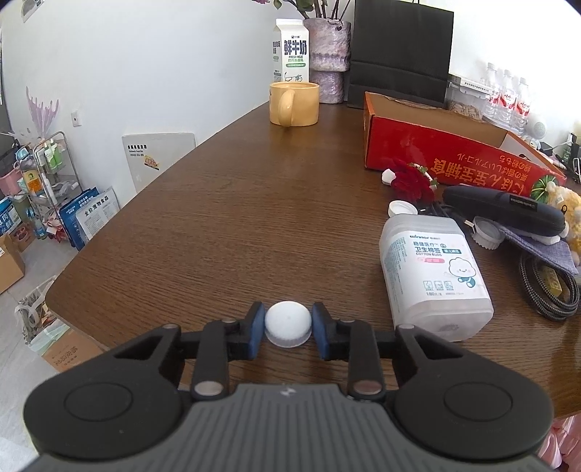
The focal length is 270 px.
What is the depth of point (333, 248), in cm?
22.2
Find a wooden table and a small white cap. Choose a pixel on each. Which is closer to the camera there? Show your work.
Wooden table: pixel (232, 203), depth ≈ 27.2 cm
Small white cap: pixel (288, 323), depth ≈ 15.2 cm
Compare the depths: 15.2 < 27.2
Closer to the camera: small white cap
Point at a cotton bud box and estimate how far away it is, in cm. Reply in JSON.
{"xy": [434, 269], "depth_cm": 14.6}
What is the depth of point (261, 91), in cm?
77.3
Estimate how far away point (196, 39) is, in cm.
68.8
